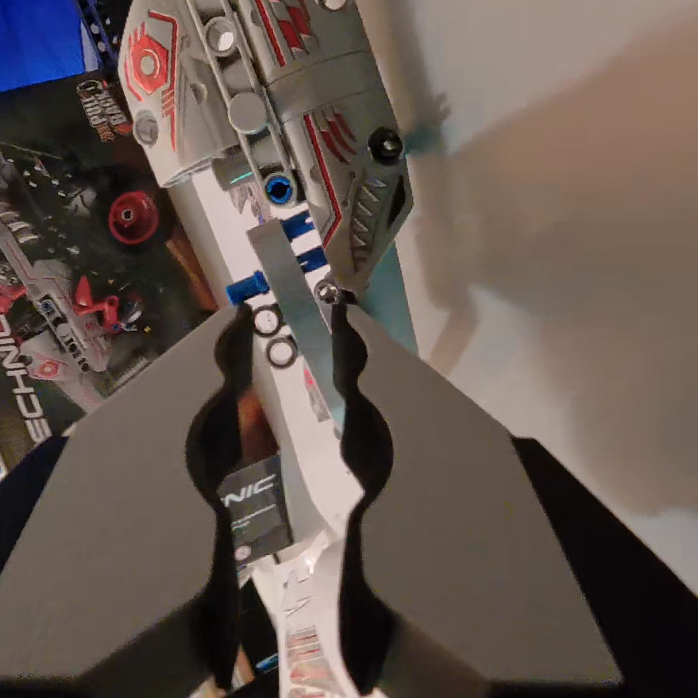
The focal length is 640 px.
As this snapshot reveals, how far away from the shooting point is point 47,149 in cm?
36.7

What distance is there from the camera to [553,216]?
0.122 m

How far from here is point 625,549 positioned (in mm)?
81

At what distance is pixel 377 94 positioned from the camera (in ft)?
0.456

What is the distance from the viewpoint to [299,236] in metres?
0.142

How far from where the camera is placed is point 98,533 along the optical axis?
0.076 m

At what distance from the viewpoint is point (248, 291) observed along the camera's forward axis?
0.463 ft

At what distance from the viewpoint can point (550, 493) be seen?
8.9 cm
